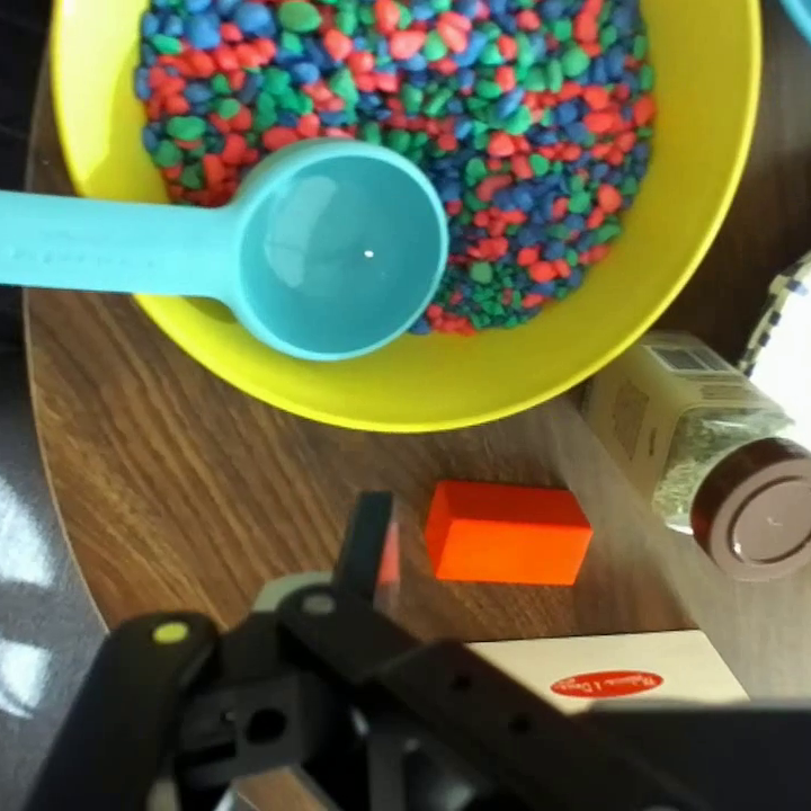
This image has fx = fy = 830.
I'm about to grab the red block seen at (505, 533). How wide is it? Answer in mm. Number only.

38

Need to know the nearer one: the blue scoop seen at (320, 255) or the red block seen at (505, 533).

blue scoop

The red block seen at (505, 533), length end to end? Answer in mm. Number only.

66

